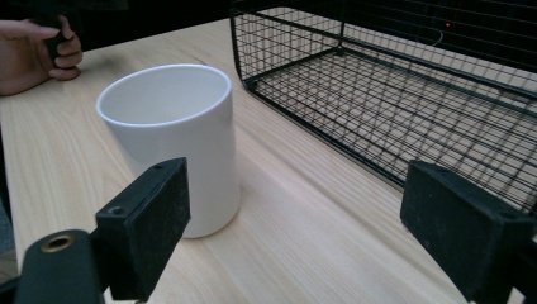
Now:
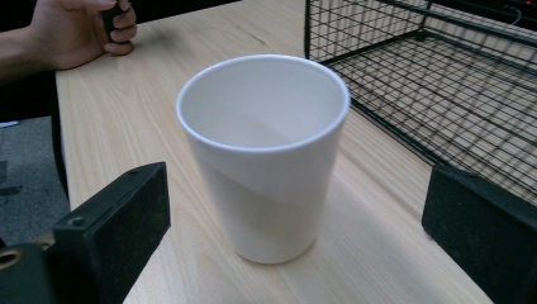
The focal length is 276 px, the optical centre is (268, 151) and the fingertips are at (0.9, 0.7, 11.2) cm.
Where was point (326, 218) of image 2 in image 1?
[248, 199]
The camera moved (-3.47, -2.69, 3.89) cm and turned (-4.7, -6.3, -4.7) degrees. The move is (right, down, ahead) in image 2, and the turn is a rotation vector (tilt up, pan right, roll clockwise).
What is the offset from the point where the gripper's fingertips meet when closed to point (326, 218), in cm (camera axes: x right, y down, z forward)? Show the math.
Match in image 1: (248, 199)
Lens distortion: small
Corrected for the turn = (248, 199) rotated by (4.7, 6.3, 4.7) degrees = (276, 175)
Parallax in x = 276 - 326 = -50 px
Pixels from centre = 276 - 268 = 8 px
Depth = (focal length × move right - pixels from centre × move ahead) / parallax = (276 × (-3.47) - 8 × 3.89) / (-50) = (-957.72 - 31.12) / (-50) = -988.84 / (-50) = 19.8 cm
Right of the camera = (x - centre x) × depth / focal length = (326 - 268) × 19.8 / 276 = 4.2 cm
Down from the camera = (y - centre y) × depth / focal length = (218 - 151) × 19.8 / 276 = 4.8 cm
Offset = (right, down, depth) - fingertips = (4.2, 4.8, 19.8) - (0.9, 0.7, 11.2) = (3.3, 4.1, 8.6) cm
Would closing now pinch that exact spot? no
